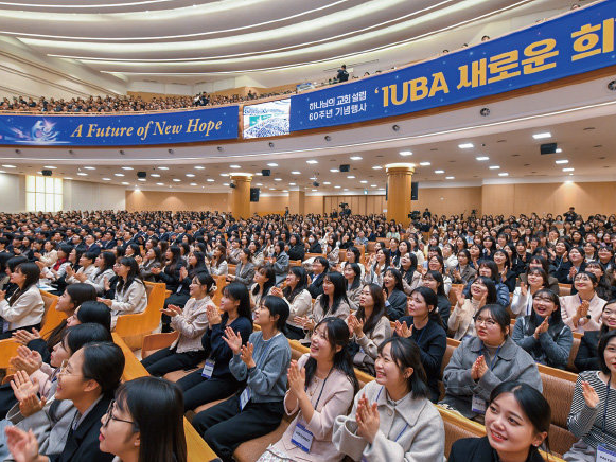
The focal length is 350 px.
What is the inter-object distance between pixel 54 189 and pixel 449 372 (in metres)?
27.2

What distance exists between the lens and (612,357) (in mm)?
1719

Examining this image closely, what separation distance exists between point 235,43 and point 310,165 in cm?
1081

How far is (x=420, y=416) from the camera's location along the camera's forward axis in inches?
62.1

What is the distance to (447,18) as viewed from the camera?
14.9 m

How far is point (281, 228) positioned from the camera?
12.5m

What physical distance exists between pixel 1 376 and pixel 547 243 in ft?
31.3

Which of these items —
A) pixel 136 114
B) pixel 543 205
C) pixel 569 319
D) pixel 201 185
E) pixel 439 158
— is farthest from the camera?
pixel 201 185

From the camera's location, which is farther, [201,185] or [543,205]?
[201,185]

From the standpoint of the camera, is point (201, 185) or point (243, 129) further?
point (201, 185)

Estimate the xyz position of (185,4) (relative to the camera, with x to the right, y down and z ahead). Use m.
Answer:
(-5.83, -10.75, 16.87)

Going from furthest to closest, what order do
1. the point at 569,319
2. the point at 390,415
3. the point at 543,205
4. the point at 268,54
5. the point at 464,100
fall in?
the point at 268,54
the point at 543,205
the point at 464,100
the point at 569,319
the point at 390,415

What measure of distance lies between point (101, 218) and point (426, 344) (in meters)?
17.5

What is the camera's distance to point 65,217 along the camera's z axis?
1766 cm

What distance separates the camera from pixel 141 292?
14.1 feet

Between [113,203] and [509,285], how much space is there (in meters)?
28.4

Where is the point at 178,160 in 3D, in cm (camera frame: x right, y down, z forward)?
(-546, -298, 1503)

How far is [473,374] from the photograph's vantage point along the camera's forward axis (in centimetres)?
198

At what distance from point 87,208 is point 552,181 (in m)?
28.9

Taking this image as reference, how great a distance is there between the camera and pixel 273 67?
885 inches

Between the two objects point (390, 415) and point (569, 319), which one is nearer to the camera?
point (390, 415)

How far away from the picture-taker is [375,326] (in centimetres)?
281

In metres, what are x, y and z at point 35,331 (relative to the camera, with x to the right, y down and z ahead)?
(-2.42, 0.89, 3.20)
